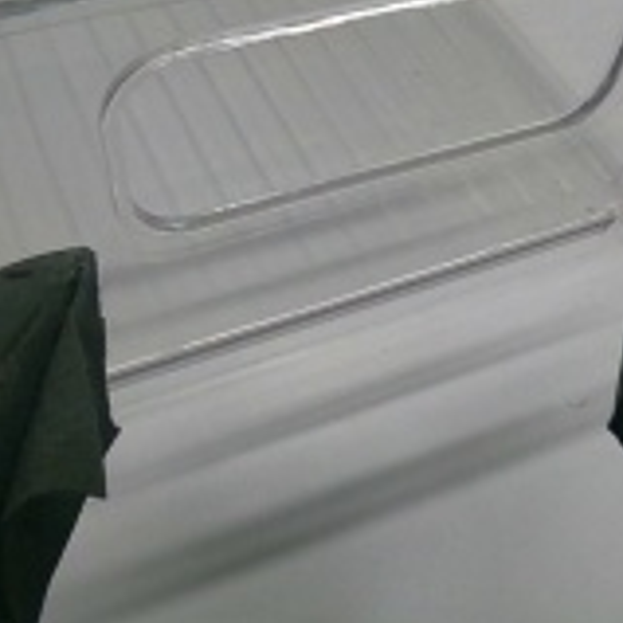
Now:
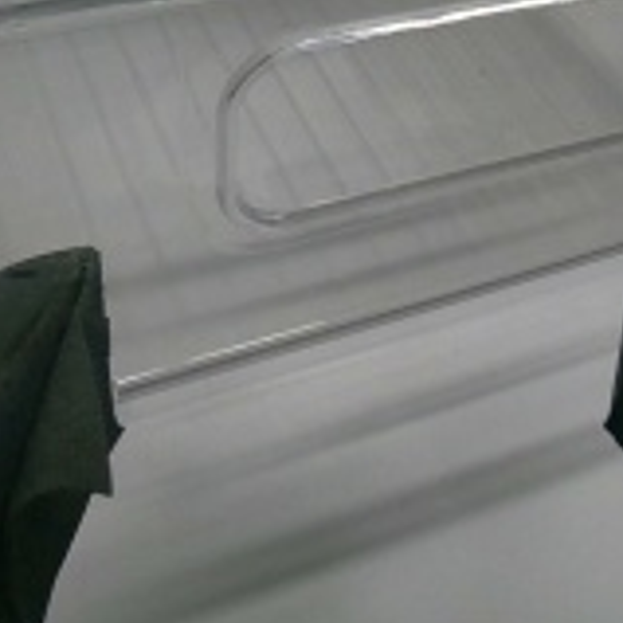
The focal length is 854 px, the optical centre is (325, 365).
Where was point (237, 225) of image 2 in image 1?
[139, 234]
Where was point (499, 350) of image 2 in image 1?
[430, 345]
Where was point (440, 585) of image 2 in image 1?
[368, 578]
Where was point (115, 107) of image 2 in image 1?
[1, 122]
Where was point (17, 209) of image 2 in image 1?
out of view
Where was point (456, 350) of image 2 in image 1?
[387, 347]
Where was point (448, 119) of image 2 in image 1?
[382, 119]
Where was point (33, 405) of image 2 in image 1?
on the gripper
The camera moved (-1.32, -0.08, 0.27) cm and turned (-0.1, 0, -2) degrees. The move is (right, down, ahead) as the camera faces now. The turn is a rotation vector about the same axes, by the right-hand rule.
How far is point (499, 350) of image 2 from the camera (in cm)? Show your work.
Match in image 1: (430, 345)
Lens distortion: small
With the camera's turn undone = (430, 345) rotated by (0.1, 0, 2) degrees = (431, 347)
Shift in x = 431 - 499 = -68 px
Pixels from centre = 431 - 325 = 106 px
Depth = (focal length * move right - pixels from centre * move ahead) / shift = (854 * (-1.32) - 106 * 0.27) / (-68) = (-1127.28 - 28.62) / (-68) = -1155.9 / (-68) = 17.0 cm
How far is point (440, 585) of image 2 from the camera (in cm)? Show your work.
Match in image 1: (368, 578)
Lens distortion: small
With the camera's turn undone = (368, 578) rotated by (0.1, 0, 2) degrees = (361, 578)
Shift in x = 361 - 440 = -79 px
Pixels from centre = 361 - 325 = 36 px
Depth = (focal length * move right - pixels from centre * move ahead) / shift = (854 * (-1.32) - 36 * 0.27) / (-79) = (-1127.28 - 9.72) / (-79) = -1137 / (-79) = 14.4 cm
